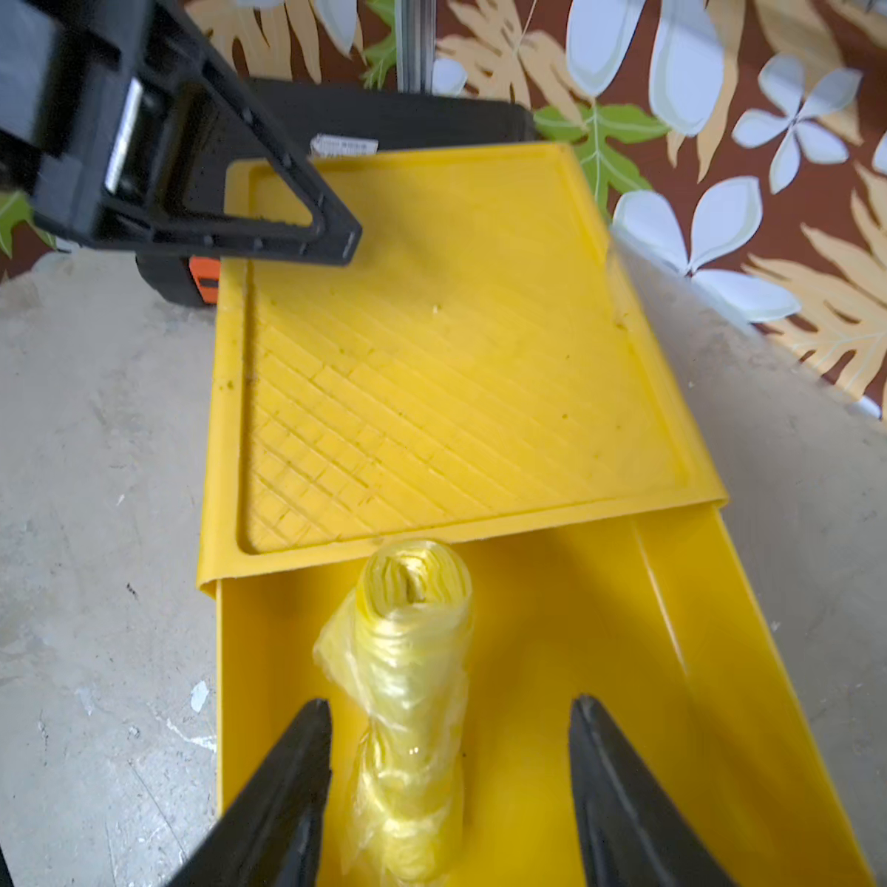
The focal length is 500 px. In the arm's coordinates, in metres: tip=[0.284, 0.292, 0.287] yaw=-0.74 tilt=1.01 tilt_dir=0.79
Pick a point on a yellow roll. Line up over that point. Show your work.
Yellow roll: at (393, 641)
Going straight down, the gripper lands at: (438, 739)
Error right in the picture ≈ -0.013 m
Error up in the picture ≈ 0.019 m
Picture right, in the arm's axes = (cos(yaw), sin(yaw)) = (cos(-0.74), sin(-0.74)) = (0.738, -0.674)
Picture up, in the arm's axes = (-sin(yaw), cos(yaw)) = (0.674, 0.738)
Move = error right * picture right + error up * picture up = -0.013 * (0.738, -0.674) + 0.019 * (0.674, 0.738) = (0.003, 0.023) m
Goal = tip + move = (0.284, 0.292) + (0.003, 0.023) = (0.287, 0.315) m
Length of the move = sqrt(0.003^2 + 0.023^2) = 0.023 m
Lined up already (within 0.02 m)? 0.023 >= 0.02, so no
